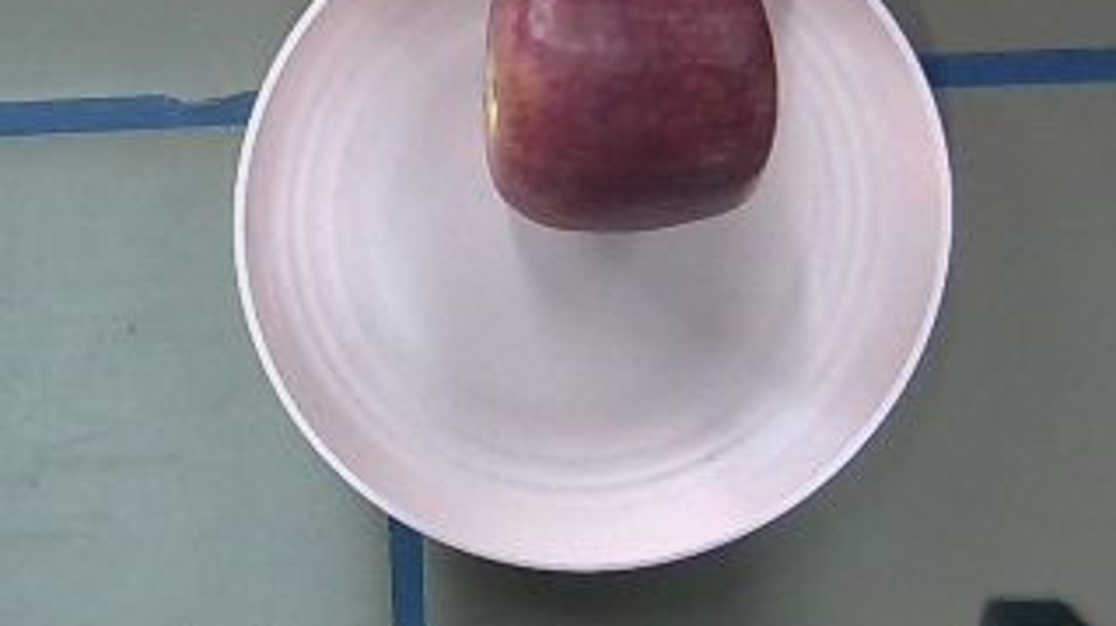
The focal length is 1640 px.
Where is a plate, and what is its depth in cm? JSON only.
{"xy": [547, 396], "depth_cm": 47.8}
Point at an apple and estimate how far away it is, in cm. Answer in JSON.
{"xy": [631, 57], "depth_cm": 38.5}
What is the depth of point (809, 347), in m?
0.473
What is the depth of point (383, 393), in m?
0.474
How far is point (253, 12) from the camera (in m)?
0.466
